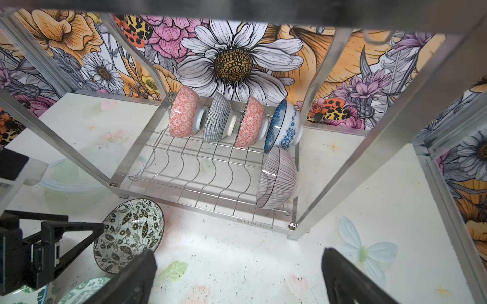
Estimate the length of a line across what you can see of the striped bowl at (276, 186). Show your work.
Real span ≈ 9.4 cm
Edges: (271, 208), (284, 150)
Span in the image = sqrt((284 - 271)^2 + (208 - 150)^2) = 59 px
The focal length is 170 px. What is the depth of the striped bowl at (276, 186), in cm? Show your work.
Distance from the camera = focal length * real span / span in the image = 170 * 9.4 / 59 = 27.1 cm
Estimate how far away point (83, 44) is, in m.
0.498
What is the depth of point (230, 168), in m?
0.426
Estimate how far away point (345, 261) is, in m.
0.077
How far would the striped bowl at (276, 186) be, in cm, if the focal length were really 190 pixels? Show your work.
Distance from the camera = focal length * real span / span in the image = 190 * 9.4 / 59 = 30.3 cm
